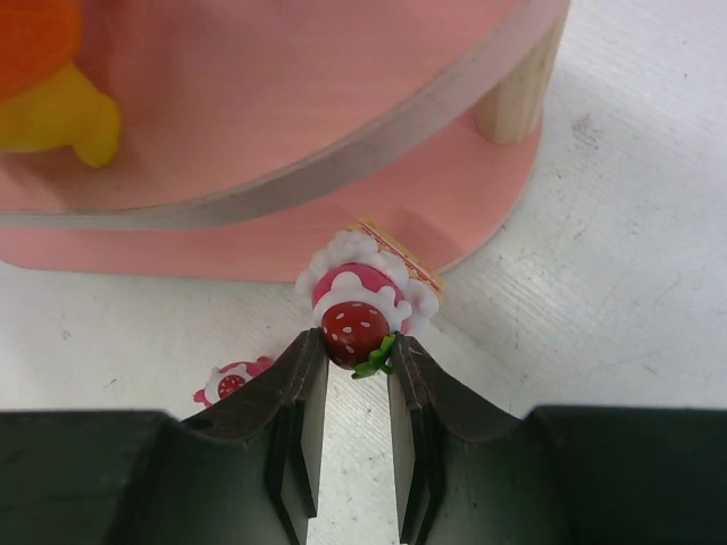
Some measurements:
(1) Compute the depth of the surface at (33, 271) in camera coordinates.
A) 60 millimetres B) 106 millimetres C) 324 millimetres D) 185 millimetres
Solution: C
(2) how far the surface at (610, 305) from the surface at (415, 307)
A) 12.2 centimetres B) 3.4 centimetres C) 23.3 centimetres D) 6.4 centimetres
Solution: A
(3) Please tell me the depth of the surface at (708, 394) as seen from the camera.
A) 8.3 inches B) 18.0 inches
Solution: A
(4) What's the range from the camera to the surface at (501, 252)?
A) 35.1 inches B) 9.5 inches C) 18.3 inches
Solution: B
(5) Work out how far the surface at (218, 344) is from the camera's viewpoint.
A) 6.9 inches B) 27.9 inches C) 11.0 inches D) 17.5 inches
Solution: C
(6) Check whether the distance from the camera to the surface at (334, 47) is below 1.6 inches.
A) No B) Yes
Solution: A
